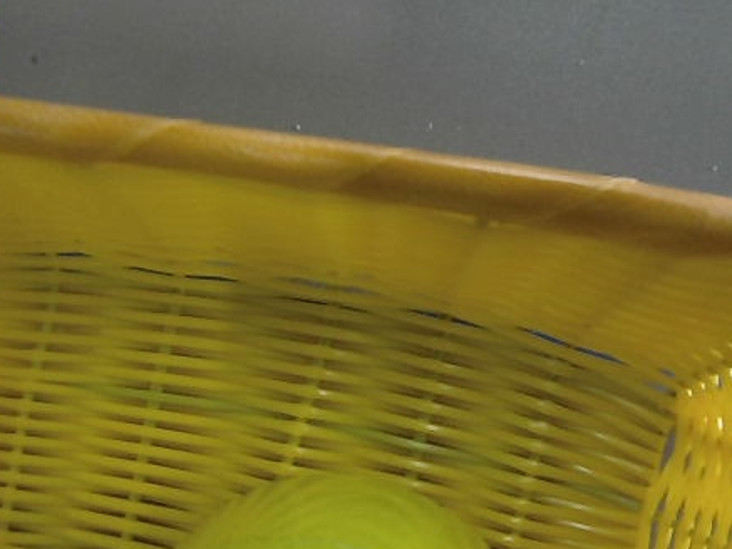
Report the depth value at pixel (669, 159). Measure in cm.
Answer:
About 21.2 centimetres.
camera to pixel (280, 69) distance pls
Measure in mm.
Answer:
Maybe 232 millimetres.
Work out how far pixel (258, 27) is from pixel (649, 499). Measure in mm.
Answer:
It's about 173 millimetres.
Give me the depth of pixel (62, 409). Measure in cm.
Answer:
It's about 22.6 centimetres away.
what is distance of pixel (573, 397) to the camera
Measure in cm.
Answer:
Close to 20.2 centimetres.
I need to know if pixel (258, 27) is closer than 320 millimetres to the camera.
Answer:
Yes.
